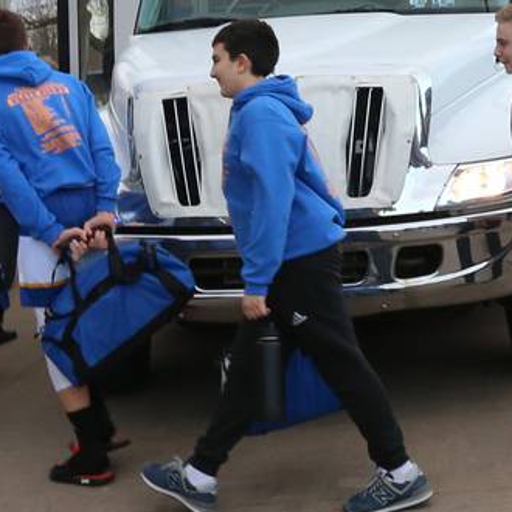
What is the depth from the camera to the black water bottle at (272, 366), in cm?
414.5
